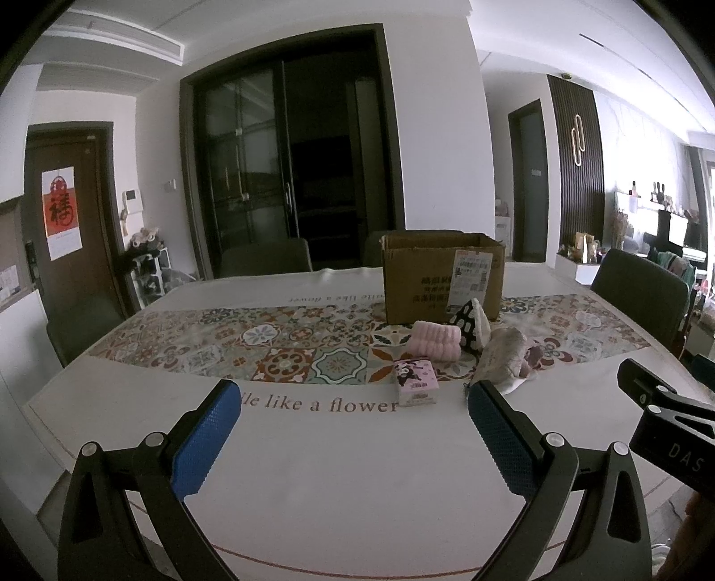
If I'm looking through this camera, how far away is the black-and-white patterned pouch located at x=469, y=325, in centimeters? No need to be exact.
About 42 cm from the camera.

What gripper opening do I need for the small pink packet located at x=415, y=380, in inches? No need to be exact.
2 in

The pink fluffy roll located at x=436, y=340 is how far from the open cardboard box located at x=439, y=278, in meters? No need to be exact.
roughly 0.15 m

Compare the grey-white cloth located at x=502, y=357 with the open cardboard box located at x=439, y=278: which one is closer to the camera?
The grey-white cloth, it seems.

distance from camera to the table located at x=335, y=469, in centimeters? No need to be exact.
The table located at x=335, y=469 sits about 26 cm away.

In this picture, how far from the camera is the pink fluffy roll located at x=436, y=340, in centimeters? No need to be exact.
38 cm or so.

